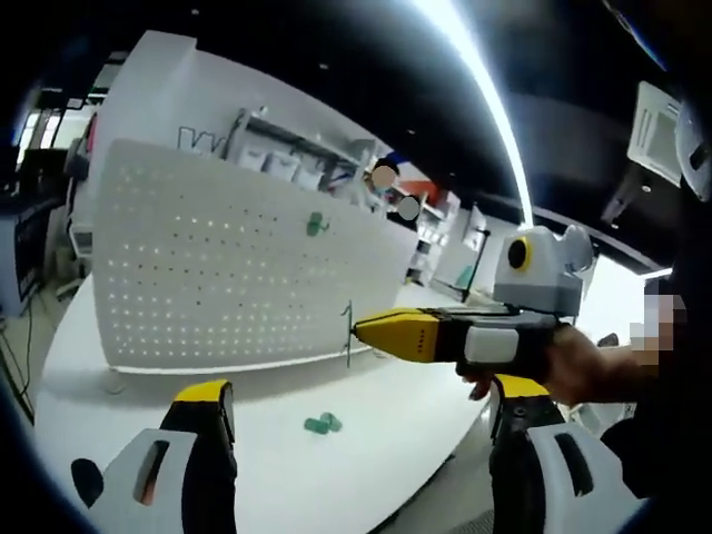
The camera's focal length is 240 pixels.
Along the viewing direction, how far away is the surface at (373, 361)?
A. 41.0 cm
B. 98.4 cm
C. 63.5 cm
C.
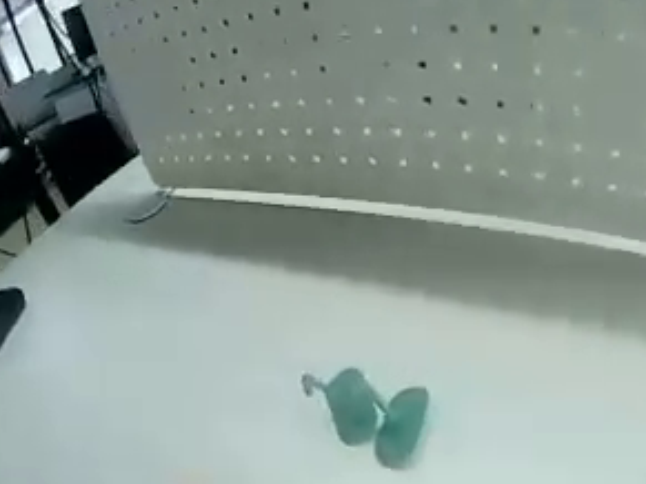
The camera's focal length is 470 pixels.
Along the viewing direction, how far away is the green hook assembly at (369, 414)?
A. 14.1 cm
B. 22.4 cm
B.
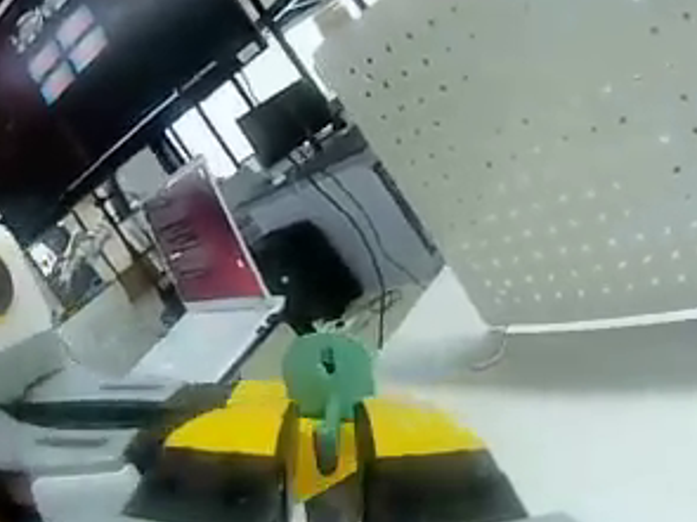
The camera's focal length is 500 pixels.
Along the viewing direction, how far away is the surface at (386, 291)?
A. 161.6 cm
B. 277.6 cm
B.
